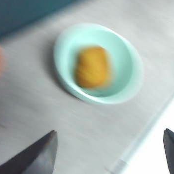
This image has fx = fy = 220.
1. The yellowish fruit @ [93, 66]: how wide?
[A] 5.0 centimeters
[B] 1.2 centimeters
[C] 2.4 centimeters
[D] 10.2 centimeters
[A]
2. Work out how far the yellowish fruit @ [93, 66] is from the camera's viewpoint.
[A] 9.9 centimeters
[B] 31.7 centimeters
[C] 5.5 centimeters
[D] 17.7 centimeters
[B]
